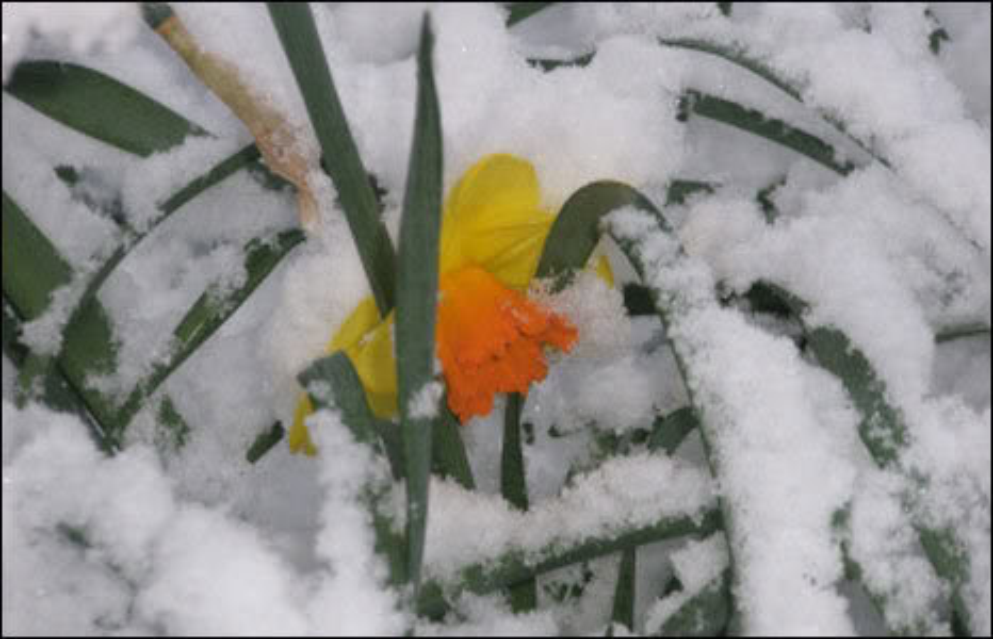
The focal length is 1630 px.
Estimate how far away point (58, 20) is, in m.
0.363
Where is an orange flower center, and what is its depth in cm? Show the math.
Position in the image: (491, 339)
Endpoints: (486, 414), (491, 275)
Size in pixels = √((491 - 486)² + (414 - 275)²) = 139 px
True size ≈ 3.2 cm
Distance = focal length × true size / size in pixels = 1630 × 3.2 / 139 = 37.5 cm
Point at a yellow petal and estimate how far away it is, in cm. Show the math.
Position in the image: (359, 354)
Endpoints: (295, 452), (378, 309)
Size in pixels = √((378 - 295)² + (452 - 309)²) = 165 px
True size ≈ 3.9 cm
Distance = focal length × true size / size in pixels = 1630 × 3.9 / 165 = 38.5 cm
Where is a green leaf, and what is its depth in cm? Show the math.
Position in the image: (418, 295)
Endpoints: (414, 584), (427, 18)
Size in pixels = √((427 - 414)² + (584 - 18)²) = 566 px
True size ≈ 11.7 cm
Distance = focal length × true size / size in pixels = 1630 × 11.7 / 566 = 33.7 cm
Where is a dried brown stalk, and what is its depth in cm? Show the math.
Position in the image: (248, 113)
Endpoints: (169, 15), (318, 218)
Size in pixels = √((318 - 169)² + (218 - 15)²) = 252 px
True size ≈ 5.9 cm
Distance = focal length × true size / size in pixels = 1630 × 5.9 / 252 = 38.2 cm
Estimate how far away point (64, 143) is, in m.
0.398
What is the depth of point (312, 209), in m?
0.393
